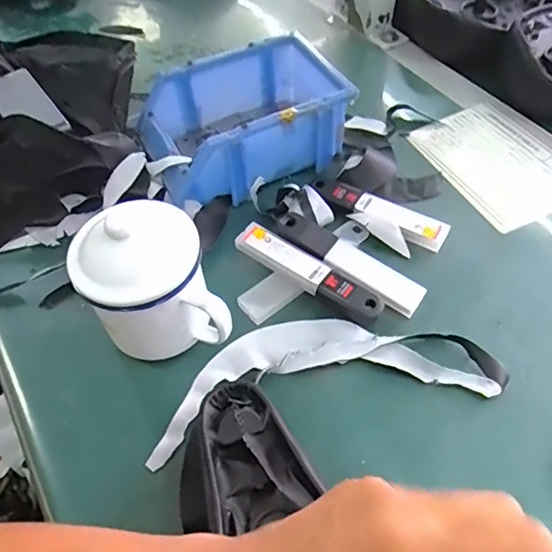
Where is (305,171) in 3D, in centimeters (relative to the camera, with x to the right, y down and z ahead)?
(2.8, -10.1, 50.6)

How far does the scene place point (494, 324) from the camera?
0.395 metres

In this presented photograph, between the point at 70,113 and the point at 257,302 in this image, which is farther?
the point at 70,113

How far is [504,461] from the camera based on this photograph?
0.336m

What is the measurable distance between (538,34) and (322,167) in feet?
0.944

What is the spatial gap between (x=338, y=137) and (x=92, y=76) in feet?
0.995

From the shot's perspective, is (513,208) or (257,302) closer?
(257,302)

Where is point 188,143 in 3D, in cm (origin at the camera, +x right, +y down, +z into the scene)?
(-9.0, -13.6, 53.8)

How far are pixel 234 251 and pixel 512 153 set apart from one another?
0.290 meters

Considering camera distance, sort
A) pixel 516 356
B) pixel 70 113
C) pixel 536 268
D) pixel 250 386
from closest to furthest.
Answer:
pixel 250 386
pixel 516 356
pixel 536 268
pixel 70 113

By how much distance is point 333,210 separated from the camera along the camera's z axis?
0.454 meters

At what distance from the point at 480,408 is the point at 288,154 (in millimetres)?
268

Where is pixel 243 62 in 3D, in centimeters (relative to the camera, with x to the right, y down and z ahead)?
(-3.2, -21.0, 51.5)

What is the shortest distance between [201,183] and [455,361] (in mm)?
250

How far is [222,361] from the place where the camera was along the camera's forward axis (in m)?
0.388

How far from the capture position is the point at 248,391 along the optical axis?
334mm

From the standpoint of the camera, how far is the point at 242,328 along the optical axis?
15.60 inches

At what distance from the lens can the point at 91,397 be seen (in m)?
0.434

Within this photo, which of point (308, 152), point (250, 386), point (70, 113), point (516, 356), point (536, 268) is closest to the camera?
point (250, 386)

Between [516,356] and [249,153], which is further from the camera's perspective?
[249,153]

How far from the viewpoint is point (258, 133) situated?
43.7 centimetres

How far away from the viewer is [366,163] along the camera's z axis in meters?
0.480

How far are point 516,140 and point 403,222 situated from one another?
176mm
